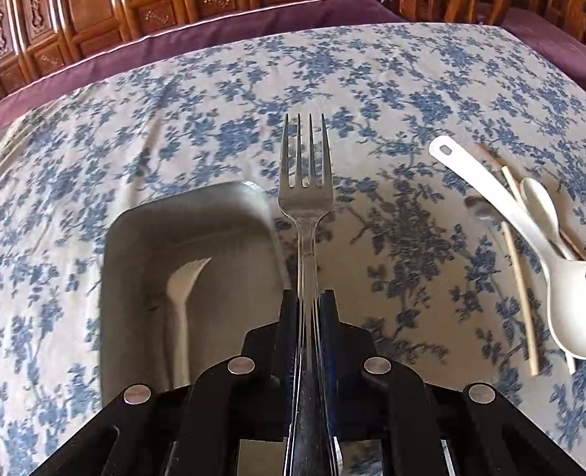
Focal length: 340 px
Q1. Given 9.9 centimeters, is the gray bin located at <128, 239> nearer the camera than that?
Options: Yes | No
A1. No

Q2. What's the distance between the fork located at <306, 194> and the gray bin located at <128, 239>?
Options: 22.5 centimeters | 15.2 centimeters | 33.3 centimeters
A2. 15.2 centimeters

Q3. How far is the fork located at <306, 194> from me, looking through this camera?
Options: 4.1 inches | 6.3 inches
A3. 6.3 inches

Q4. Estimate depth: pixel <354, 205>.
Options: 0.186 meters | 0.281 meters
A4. 0.281 meters

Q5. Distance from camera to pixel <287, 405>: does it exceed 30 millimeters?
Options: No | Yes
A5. Yes

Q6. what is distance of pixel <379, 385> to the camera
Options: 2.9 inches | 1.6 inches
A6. 2.9 inches

